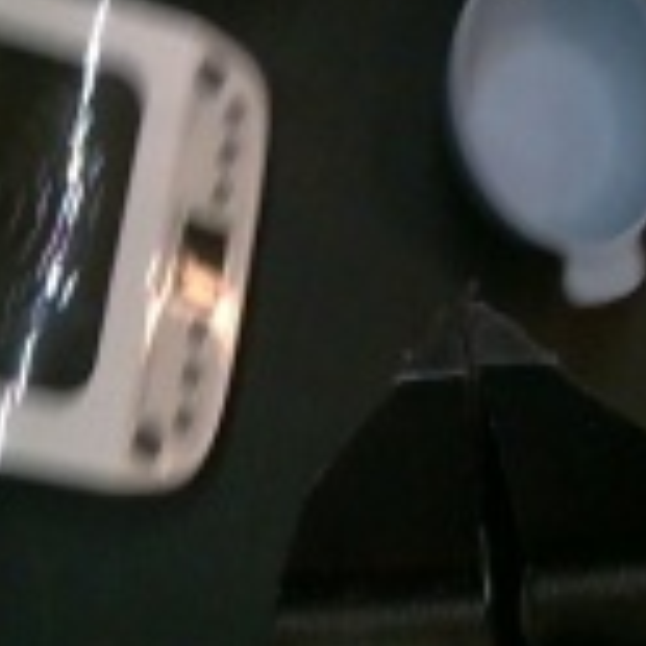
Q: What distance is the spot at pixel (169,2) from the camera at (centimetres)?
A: The depth is 40.1 centimetres.
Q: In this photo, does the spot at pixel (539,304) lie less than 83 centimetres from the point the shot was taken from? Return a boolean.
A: True
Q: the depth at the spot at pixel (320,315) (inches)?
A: That's 15.5 inches.
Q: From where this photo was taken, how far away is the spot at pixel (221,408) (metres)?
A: 0.380 metres.
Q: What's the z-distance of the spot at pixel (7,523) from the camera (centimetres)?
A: 36.8 centimetres.
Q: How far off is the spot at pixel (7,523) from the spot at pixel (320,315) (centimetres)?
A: Close to 14.6 centimetres.
